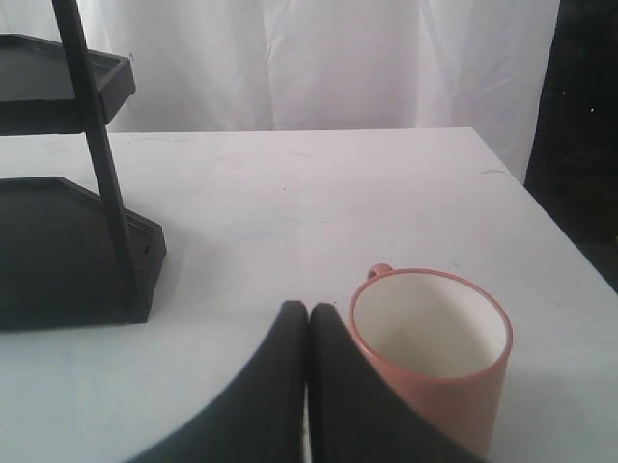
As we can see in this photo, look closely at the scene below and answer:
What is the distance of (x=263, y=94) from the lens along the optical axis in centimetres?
76.8

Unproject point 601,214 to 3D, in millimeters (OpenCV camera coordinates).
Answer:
(1082, 13, 1773)

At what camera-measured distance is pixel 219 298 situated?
403mm

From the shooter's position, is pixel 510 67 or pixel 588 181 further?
pixel 588 181

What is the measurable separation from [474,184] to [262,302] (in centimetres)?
30.7

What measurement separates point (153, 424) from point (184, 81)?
1.901 ft

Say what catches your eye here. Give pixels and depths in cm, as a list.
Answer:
- pink mug (439, 363): 29.3 cm

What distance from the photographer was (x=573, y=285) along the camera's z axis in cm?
40.2

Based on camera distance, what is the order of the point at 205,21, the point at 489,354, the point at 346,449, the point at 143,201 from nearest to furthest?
the point at 346,449 → the point at 489,354 → the point at 143,201 → the point at 205,21

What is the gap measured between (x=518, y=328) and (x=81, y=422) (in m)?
0.311

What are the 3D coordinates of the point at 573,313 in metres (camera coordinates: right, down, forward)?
(0.207, 0.080, 0.375)

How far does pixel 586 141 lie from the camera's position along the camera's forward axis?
1632mm

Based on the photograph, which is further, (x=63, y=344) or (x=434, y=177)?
(x=434, y=177)

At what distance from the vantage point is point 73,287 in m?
0.401

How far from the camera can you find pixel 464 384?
20.9 cm

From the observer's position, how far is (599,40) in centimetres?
145.3

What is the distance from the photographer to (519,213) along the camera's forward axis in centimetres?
50.3

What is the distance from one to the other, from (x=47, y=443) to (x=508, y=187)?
49.9 cm
